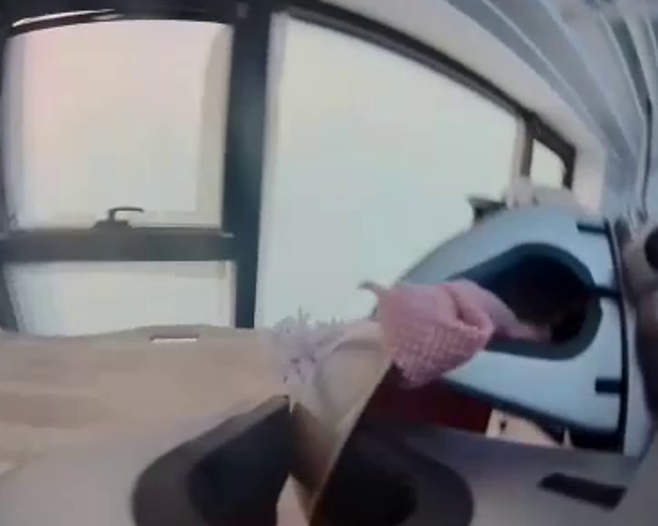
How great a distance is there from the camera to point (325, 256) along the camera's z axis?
1104 mm

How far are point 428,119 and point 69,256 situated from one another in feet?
5.00

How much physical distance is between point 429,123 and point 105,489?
152.4 cm

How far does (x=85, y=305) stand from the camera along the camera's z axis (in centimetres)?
73.3

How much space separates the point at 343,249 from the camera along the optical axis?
113.1 centimetres

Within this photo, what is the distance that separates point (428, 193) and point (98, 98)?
4.448ft

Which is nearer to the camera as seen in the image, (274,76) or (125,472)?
(125,472)

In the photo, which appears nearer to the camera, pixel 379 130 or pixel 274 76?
pixel 274 76

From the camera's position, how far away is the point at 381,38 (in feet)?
2.94

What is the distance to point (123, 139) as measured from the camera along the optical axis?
66.5 centimetres

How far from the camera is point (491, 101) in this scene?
130.0 cm

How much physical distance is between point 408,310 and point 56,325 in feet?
3.96

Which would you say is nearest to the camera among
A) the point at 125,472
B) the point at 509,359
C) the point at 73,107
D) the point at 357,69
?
the point at 509,359

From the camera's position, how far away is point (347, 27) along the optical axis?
0.83m

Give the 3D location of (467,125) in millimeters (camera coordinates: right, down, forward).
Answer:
(726, -702, 1266)

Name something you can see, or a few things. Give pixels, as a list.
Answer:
- brown bowl (341, 413)

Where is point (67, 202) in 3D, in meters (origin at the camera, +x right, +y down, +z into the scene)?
(-0.841, -0.204, 0.638)

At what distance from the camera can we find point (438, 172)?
4.111ft
